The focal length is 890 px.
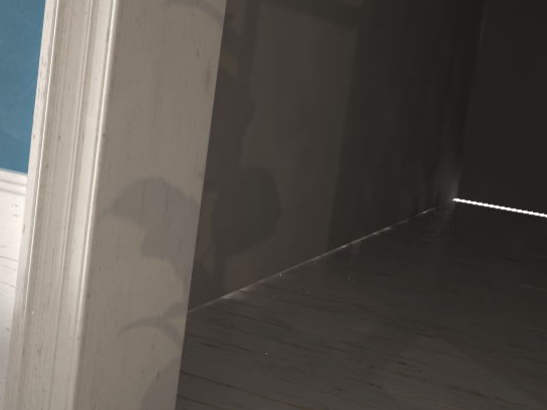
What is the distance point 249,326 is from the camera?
295cm

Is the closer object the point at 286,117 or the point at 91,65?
the point at 91,65

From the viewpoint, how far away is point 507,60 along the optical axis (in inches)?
279

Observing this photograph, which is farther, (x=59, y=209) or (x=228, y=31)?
(x=228, y=31)

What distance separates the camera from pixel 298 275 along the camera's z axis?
3796mm

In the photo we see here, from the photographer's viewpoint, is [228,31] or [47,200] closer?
[47,200]

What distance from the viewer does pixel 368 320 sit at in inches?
128

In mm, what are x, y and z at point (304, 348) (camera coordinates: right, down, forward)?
(95, 446, 2811)

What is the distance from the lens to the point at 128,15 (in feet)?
5.03

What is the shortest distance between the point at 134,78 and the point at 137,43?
64mm

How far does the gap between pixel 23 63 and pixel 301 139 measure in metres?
2.21

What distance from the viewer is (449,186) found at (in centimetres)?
696

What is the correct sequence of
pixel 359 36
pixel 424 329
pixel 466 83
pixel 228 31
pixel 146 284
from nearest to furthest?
pixel 146 284
pixel 228 31
pixel 424 329
pixel 359 36
pixel 466 83

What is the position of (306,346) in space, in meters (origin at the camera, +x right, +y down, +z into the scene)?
(0.10, 0.44, 2.83)

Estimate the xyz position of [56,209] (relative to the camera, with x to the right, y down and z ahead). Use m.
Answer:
(-0.39, 0.01, 1.57)

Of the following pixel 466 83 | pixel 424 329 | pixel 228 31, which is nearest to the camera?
pixel 228 31

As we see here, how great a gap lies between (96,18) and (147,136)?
0.26 m

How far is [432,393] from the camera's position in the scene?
101 inches

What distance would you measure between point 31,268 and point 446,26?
477 cm

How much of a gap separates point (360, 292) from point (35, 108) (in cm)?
231

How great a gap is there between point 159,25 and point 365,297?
214cm

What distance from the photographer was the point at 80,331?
1.58 meters

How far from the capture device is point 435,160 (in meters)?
6.31
